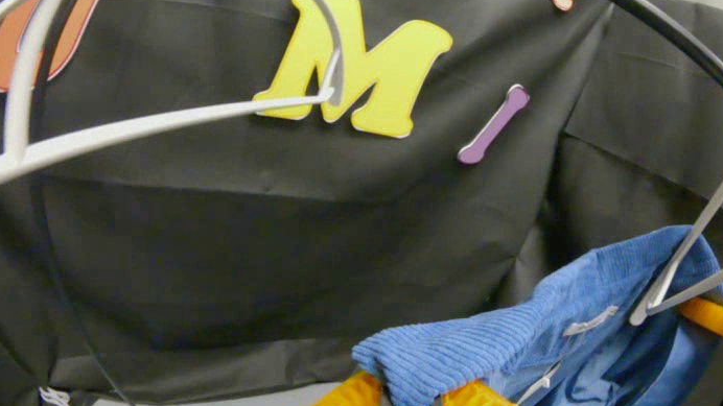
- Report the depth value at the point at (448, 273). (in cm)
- 99 cm
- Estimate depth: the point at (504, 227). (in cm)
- 97 cm
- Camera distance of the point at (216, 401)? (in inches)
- 35 in
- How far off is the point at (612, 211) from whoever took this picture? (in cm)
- 75 cm
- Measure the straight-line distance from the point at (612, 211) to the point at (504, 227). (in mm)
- 347 mm
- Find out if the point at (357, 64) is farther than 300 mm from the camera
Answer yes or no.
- yes
